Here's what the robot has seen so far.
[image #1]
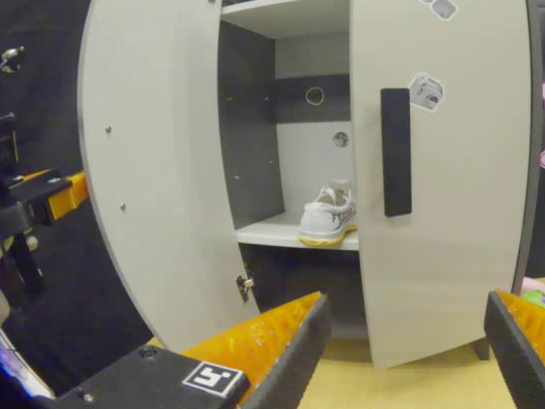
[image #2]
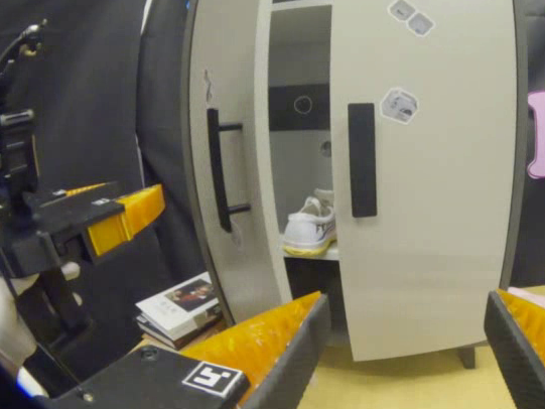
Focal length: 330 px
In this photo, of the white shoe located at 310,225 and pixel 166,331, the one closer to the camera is the white shoe located at 310,225.
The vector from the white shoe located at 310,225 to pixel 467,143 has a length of 0.265 metres.
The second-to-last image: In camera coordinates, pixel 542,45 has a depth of 0.600 metres.
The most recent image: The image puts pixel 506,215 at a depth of 0.368 metres.
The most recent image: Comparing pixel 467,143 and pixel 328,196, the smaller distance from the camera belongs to pixel 467,143.
